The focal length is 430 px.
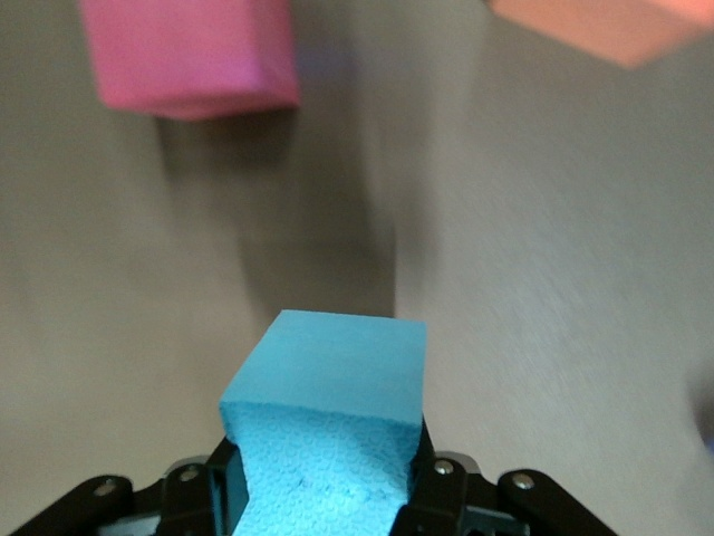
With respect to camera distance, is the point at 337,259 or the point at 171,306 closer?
the point at 337,259

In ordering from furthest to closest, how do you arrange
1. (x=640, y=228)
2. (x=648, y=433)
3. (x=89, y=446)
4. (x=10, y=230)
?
(x=89, y=446) > (x=10, y=230) > (x=648, y=433) > (x=640, y=228)

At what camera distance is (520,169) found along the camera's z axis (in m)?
0.194

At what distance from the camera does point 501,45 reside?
0.599 ft

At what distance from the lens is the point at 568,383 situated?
0.705ft

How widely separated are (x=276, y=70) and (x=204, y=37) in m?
0.032

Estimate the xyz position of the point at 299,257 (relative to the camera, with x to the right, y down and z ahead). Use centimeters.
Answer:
(-3.0, -0.6, 22.0)

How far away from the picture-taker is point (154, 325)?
0.795 ft

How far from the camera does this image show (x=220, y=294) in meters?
0.232

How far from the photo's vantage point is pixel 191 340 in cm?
24.1

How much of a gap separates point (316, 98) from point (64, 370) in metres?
0.220

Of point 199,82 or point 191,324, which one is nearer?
point 199,82

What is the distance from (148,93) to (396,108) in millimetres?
102

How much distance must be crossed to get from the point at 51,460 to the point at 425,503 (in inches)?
11.44

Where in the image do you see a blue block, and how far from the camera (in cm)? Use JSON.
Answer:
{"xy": [328, 431], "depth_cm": 11.8}

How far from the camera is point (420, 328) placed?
161mm

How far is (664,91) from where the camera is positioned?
0.177 m

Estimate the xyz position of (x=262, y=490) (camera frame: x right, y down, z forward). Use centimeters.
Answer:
(-2.9, 6.6, 12.8)
